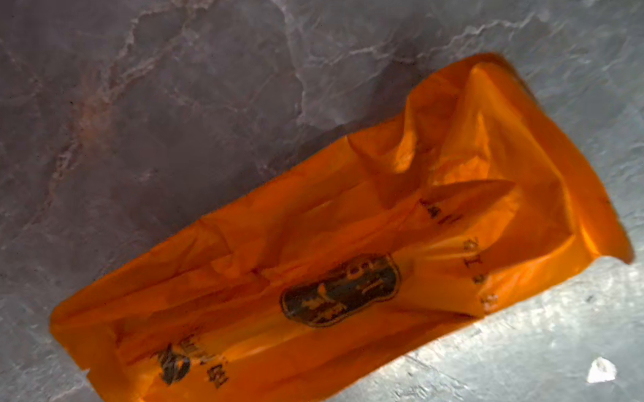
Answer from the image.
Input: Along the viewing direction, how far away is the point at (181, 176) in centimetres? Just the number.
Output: 12.4
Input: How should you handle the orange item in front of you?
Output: Grip it gently to avoid tearing it
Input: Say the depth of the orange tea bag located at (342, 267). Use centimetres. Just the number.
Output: 9.8
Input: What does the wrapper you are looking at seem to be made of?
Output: Thin plastic or foil-like film
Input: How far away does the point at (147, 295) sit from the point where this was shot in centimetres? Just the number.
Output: 10.6
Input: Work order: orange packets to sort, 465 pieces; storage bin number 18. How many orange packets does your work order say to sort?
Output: The work order says to sort 465 pieces.
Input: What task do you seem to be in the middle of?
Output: Possibly picking up a crinkled packet
